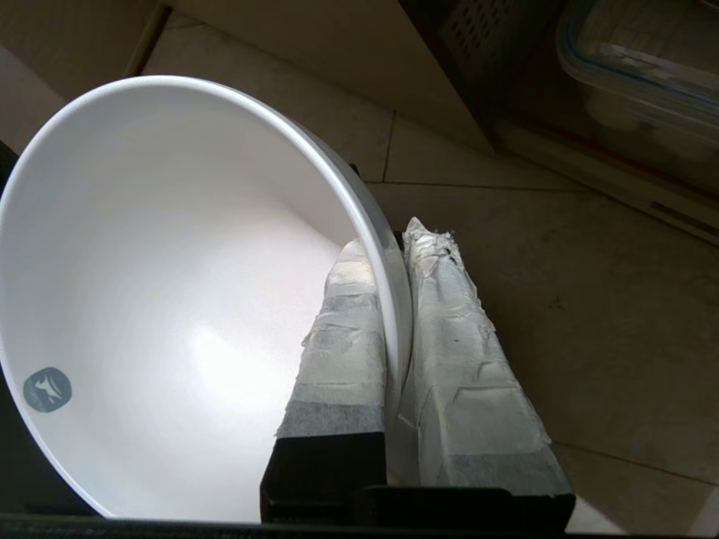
I need to know which of the spot at pixel (385, 34) and the spot at pixel (717, 125) is farther from the camera.
Answer: The spot at pixel (385, 34)
I need to know which of the spot at pixel (73, 34) and the spot at pixel (630, 106) is farther from the camera.
Answer: The spot at pixel (73, 34)
I need to know which of the spot at pixel (341, 90) and the spot at pixel (95, 66) is farther from the camera.
Answer: The spot at pixel (95, 66)
Find the distance between the spot at pixel (574, 143) and the camera.
Answer: 547 mm
